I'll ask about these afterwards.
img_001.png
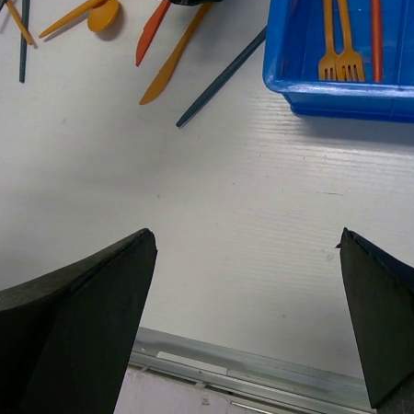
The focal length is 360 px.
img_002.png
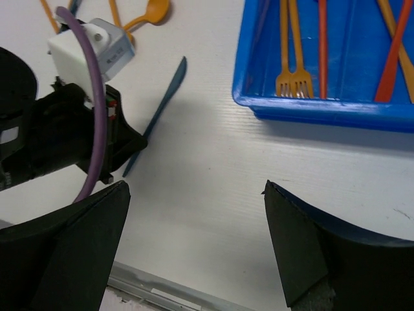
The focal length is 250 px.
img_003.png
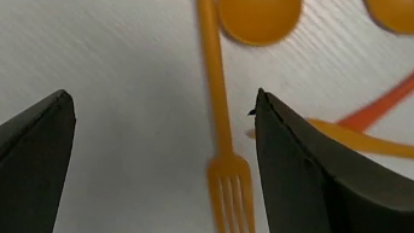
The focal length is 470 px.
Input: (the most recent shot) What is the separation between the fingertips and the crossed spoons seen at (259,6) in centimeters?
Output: 10.1
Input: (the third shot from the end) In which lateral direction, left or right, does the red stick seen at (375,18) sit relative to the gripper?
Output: right
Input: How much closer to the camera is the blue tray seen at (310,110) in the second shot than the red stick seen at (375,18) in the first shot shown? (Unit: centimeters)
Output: 9.7
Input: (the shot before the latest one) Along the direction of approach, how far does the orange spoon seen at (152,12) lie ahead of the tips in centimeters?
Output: 30.3
